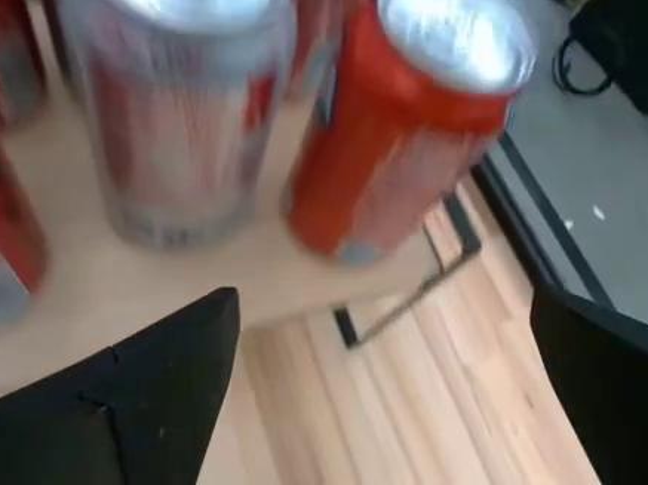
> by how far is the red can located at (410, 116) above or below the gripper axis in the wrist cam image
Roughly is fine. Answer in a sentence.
The vertical component of the red can located at (410, 116)'s offset from the gripper axis, in the wrist image, is 3 centimeters up.
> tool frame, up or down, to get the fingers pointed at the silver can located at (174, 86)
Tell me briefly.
It's up.
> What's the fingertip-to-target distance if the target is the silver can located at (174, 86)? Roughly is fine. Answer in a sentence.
Measured at the fingertips, my distance to the silver can located at (174, 86) is 8 centimeters.
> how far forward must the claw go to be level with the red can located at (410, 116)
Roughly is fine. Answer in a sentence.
In the pointing direction, the distance still to close between the jaws and the red can located at (410, 116) is 5 centimeters.
